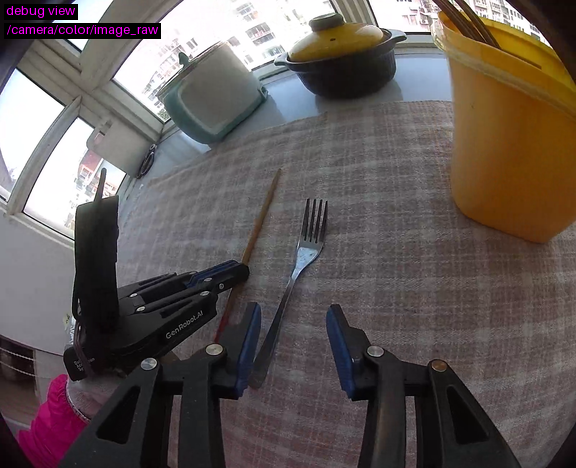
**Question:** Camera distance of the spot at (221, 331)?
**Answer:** 8.2 inches

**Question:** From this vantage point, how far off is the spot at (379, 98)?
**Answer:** 8.9 inches

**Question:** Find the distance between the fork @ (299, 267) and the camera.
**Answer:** 7.5 inches

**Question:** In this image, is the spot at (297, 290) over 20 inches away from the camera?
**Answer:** no

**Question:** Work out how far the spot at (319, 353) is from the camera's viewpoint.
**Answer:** 6.3 inches

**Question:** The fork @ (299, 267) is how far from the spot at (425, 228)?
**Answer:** 4.4 inches

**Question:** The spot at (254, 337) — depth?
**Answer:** 3.8 inches

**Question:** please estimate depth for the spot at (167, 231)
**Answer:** 12.7 inches

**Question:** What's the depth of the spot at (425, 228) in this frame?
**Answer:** 6.1 inches

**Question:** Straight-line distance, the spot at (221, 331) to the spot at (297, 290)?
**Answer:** 3.7 inches

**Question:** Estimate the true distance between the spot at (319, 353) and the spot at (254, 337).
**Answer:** 3.3 inches

